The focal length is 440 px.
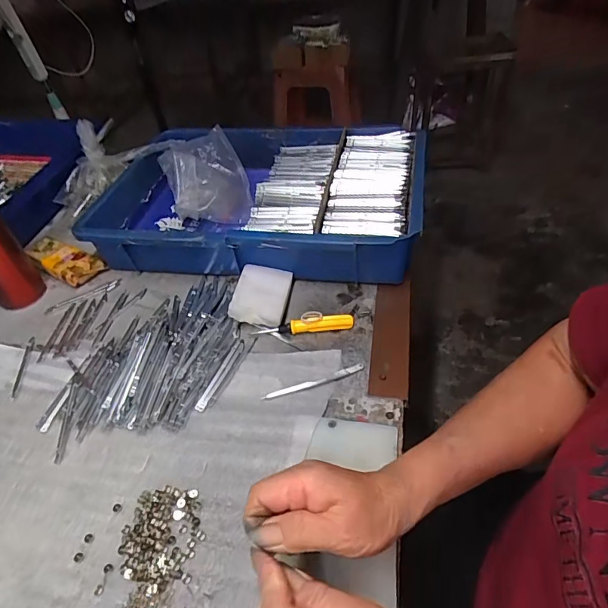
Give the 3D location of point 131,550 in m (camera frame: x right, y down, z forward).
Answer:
(-0.136, 0.194, 0.345)

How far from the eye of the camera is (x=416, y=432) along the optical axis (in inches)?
42.98

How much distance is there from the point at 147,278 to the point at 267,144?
28.9cm

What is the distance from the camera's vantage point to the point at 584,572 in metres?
0.22

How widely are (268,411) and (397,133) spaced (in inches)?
17.17

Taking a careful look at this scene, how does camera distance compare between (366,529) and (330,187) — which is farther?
(330,187)

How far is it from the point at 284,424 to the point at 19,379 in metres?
0.30

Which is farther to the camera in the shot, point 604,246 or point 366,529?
point 604,246

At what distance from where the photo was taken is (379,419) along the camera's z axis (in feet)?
1.34

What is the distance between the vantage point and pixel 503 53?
1.39 m

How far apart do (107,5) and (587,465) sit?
1.77 m

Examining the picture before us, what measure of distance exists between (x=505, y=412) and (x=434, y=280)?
3.540 ft

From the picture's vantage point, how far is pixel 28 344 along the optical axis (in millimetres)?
513

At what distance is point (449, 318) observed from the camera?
50.72 inches

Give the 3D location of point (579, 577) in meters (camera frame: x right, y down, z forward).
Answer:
(0.142, 0.141, 0.226)

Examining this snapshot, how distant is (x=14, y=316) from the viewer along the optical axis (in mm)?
548

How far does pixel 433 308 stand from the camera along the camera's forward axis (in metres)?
1.30

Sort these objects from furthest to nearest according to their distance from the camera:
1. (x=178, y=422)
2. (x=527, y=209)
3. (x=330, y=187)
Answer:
(x=527, y=209), (x=330, y=187), (x=178, y=422)

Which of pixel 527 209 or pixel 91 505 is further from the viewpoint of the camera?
pixel 527 209

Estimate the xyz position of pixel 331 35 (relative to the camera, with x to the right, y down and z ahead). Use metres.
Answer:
(0.089, -0.867, 1.415)

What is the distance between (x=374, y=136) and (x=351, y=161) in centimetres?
7.2

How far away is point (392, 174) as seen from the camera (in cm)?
55.8

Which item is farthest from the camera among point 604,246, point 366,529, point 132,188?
point 604,246
